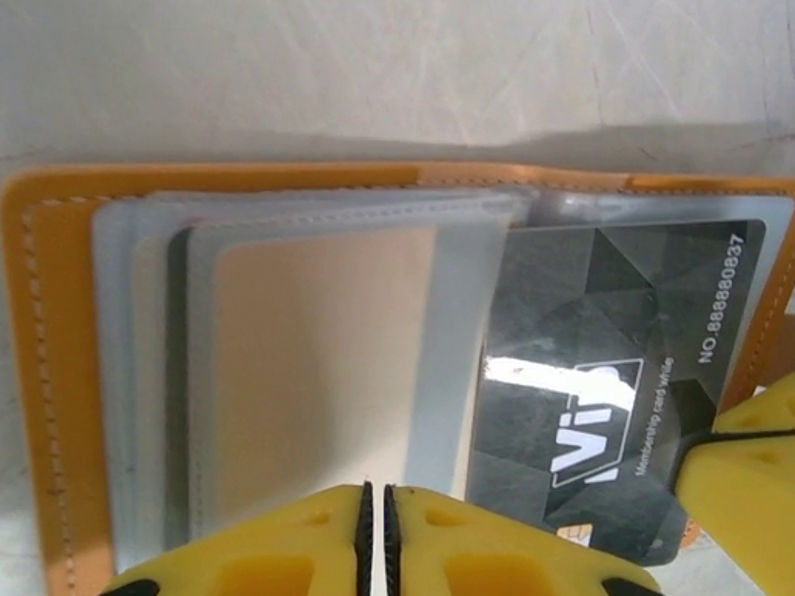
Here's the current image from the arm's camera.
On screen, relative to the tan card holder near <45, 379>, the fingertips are lower.
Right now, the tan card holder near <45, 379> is 5.2 centimeters from the gripper tips.
